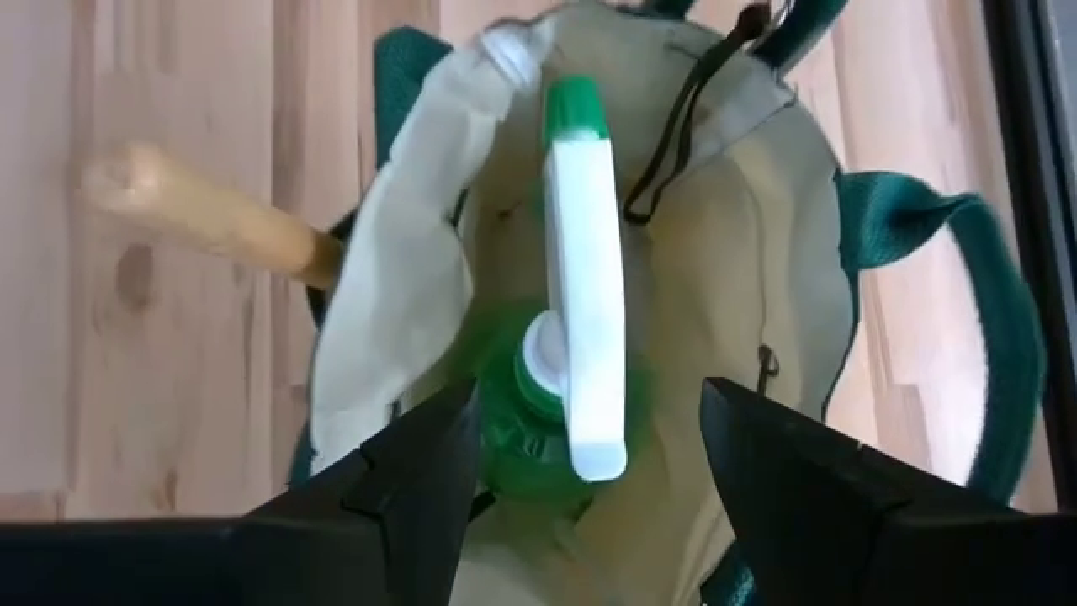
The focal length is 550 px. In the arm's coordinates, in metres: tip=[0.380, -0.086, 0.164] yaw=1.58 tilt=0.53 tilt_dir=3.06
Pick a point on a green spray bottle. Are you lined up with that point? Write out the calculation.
Green spray bottle: at (569, 364)
Going straight down, the gripper lands at: (591, 396)
Gap right in the image ~ -0.005 m
Gap up in the image ~ 0.007 m
Image right, in the arm's axes = (cos(yaw), sin(yaw)) = (cos(1.58), sin(1.58)) = (-0.009, 1.000)
Image up, in the arm's axes = (-sin(yaw), cos(yaw)) = (-1.000, -0.009)
Move = gap right * image right + gap up * image up = -0.005 * (-0.009, 1.000) + 0.007 * (-1.000, -0.009) = (-0.007, -0.005) m
New position = tip + move = (0.380, -0.086) + (-0.007, -0.005) = (0.373, -0.091) m
Distance to move = sqrt((-0.007)**2 + (-0.005)**2) = 0.009 m
Lined up (within 0.02 m)? 0.009 < 0.02, so yes
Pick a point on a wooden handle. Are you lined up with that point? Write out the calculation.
Wooden handle: at (206, 212)
Going straight down, the gripper lands at: (591, 396)
Gap right in the image ~ -0.085 m
Gap up in the image ~ 0.039 m
Image right, in the arm's axes = (cos(yaw), sin(yaw)) = (cos(1.58), sin(1.58)) = (-0.009, 1.000)
Image up, in the arm's axes = (-sin(yaw), cos(yaw)) = (-1.000, -0.009)
Move = gap right * image right + gap up * image up = -0.085 * (-0.009, 1.000) + 0.039 * (-1.000, -0.009) = (-0.038, -0.085) m
New position = tip + move = (0.380, -0.086) + (-0.038, -0.085) = (0.342, -0.171) m
Distance to move = sqrt((-0.038)**2 + (-0.085)**2) = 0.093 m
Lined up (within 0.02 m)? 0.093 >= 0.02, so no
